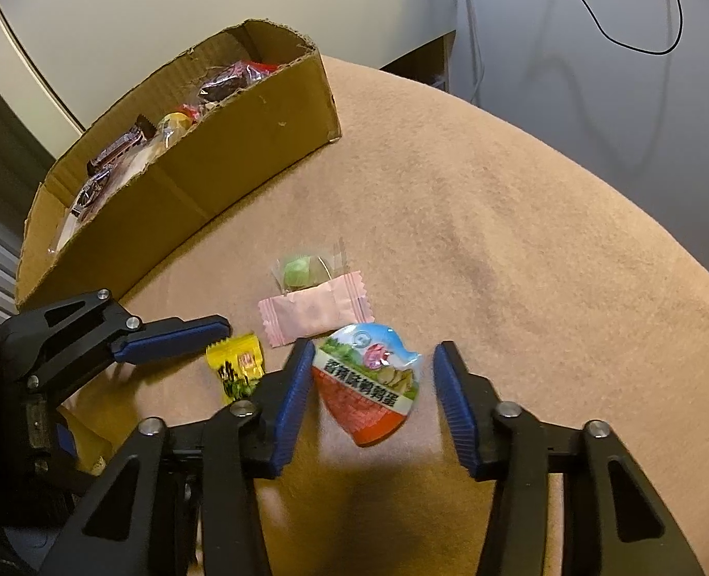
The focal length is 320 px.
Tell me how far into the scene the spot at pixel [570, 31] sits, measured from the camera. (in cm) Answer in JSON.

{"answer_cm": 28.9}

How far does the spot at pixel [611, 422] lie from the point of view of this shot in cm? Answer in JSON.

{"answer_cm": 9.6}

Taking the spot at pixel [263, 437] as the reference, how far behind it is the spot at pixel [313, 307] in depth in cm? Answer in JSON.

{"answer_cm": 6.6}

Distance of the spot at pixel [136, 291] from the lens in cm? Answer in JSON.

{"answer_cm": 17.6}

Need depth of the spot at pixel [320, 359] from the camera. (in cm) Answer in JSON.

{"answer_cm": 11.3}

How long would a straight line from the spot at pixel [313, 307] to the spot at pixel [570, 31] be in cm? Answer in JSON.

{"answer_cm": 56.5}

